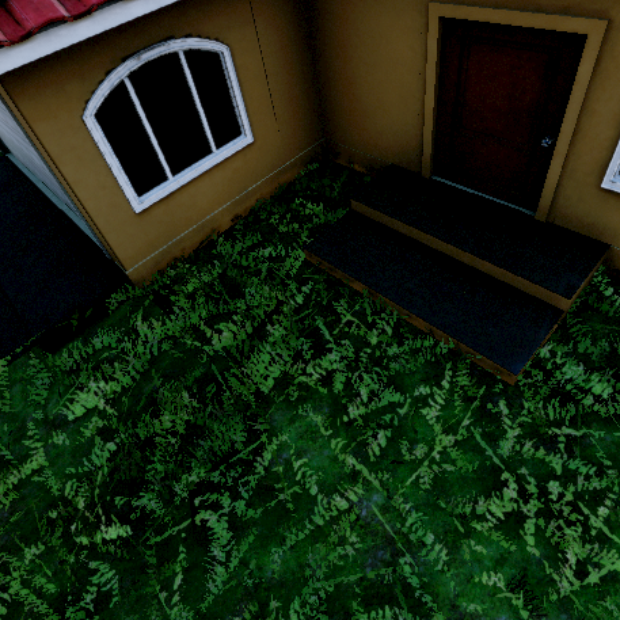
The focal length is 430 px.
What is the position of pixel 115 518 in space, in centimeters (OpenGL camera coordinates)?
(-179, -189, -415)

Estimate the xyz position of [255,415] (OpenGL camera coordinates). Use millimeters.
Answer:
(-586, -1100, -4738)

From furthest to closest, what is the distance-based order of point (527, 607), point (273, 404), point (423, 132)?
point (423, 132) > point (273, 404) > point (527, 607)

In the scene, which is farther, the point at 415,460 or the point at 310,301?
the point at 310,301

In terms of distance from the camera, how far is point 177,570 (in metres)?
3.85

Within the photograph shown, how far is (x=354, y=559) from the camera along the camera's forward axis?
12.7 ft

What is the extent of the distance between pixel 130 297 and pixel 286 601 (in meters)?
4.08

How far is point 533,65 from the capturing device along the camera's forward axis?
13.9ft

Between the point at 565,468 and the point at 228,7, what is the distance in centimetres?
600

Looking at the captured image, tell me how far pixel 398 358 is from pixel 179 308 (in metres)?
2.96

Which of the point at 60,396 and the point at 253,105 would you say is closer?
the point at 60,396

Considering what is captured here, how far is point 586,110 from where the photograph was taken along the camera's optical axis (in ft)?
13.5

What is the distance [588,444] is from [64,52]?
6.15 meters

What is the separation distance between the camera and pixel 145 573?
4095 millimetres

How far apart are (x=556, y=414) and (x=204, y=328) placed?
3958 mm

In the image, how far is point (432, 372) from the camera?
4.57m

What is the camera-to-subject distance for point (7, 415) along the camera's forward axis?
520cm

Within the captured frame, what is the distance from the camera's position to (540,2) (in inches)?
147

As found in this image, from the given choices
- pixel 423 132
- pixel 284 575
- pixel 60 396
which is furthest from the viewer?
pixel 423 132

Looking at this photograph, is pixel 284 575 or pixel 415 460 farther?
pixel 415 460

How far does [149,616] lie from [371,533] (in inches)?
78.4

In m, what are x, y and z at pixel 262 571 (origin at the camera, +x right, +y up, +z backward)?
(-0.42, -2.23, -3.97)

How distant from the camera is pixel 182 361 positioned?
5.29 m
